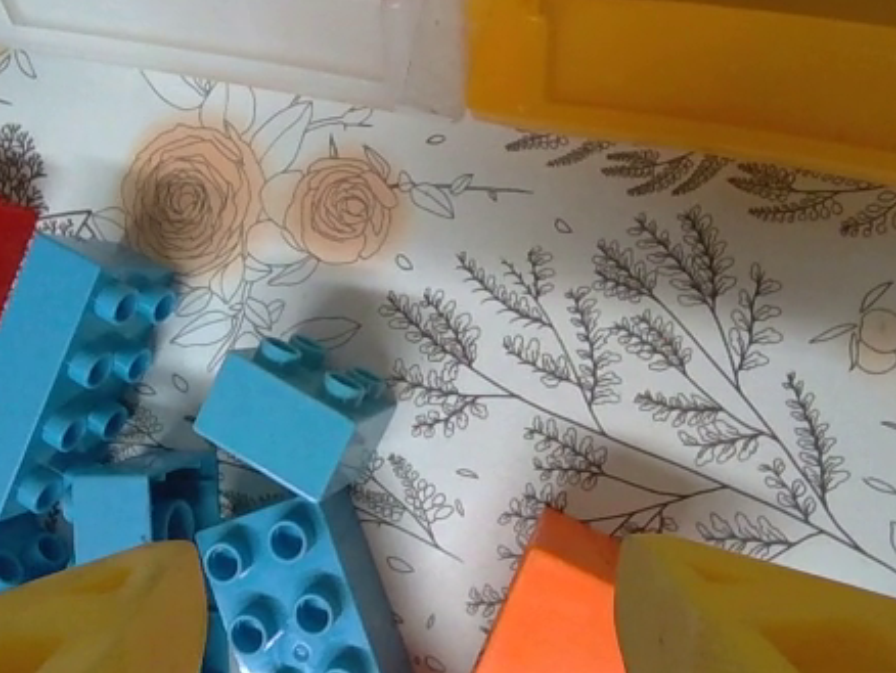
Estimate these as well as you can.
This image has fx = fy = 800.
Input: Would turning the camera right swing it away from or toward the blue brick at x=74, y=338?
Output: away from
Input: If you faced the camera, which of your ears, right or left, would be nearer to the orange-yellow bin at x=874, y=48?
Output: left
